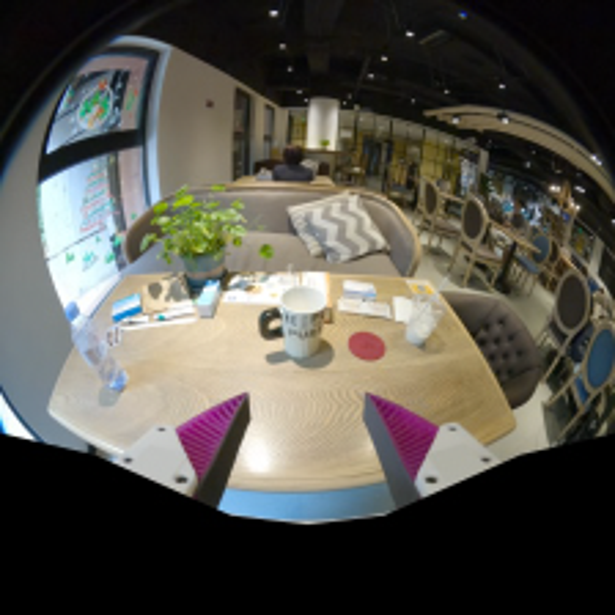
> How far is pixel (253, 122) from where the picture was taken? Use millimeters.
about 3482 millimeters
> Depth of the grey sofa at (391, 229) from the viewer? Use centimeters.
about 139.8 centimeters
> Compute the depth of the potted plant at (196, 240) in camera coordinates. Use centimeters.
about 55.8 centimeters
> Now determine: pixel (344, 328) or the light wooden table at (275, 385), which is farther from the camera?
pixel (344, 328)
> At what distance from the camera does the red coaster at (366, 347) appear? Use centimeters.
about 53.7 centimeters
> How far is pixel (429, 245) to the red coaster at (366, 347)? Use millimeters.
about 3135 millimeters
